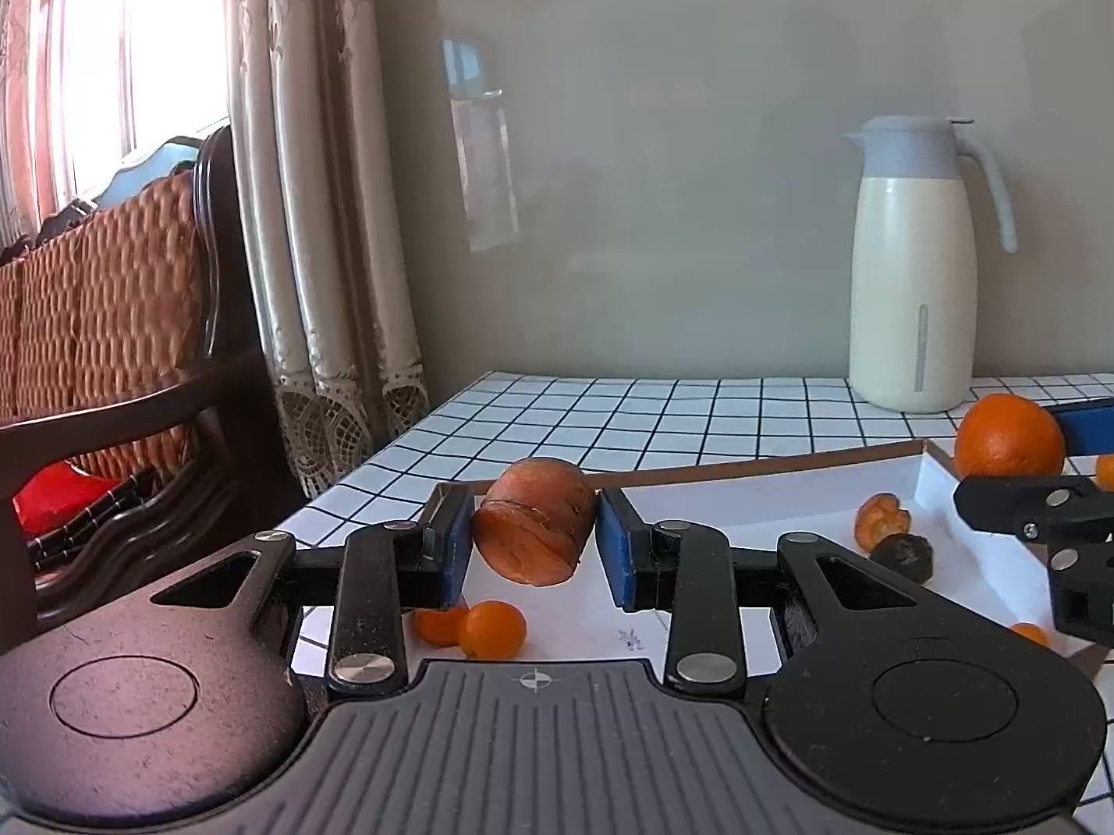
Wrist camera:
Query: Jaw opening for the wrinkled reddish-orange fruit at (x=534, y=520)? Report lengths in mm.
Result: 28 millimetres
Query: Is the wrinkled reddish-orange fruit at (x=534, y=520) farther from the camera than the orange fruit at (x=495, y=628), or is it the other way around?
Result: the orange fruit
